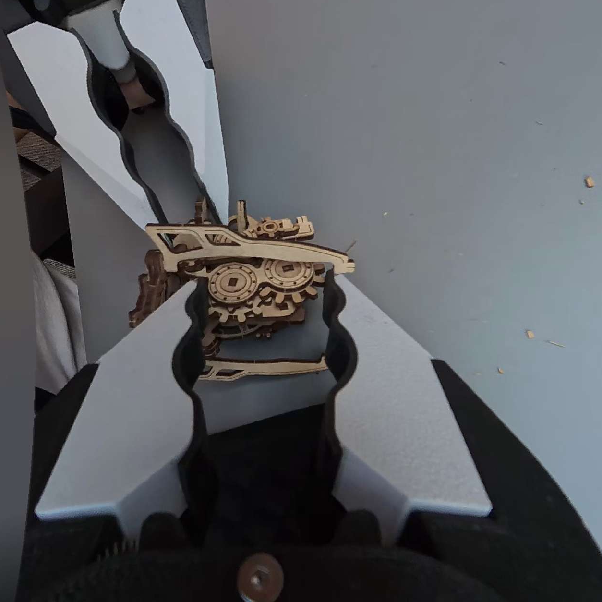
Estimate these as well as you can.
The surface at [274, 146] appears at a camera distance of 21.7 cm.
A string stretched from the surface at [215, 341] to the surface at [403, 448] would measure 10.1 cm.
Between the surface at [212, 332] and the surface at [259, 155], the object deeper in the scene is the surface at [259, 155].
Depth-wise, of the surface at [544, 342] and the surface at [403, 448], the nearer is the surface at [403, 448].
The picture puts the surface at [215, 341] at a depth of 15.7 cm.
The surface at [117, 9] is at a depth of 16.6 cm.
